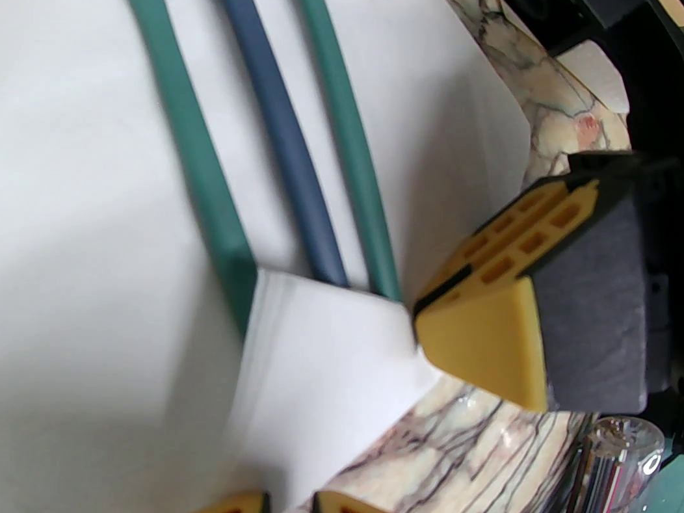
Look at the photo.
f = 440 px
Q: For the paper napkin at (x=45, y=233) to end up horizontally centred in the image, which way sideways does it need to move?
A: right
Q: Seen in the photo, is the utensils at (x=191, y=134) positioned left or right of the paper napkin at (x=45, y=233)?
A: right
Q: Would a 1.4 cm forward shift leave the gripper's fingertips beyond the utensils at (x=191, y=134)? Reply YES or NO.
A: NO
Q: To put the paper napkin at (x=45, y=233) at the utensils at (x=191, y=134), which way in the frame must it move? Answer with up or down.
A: up
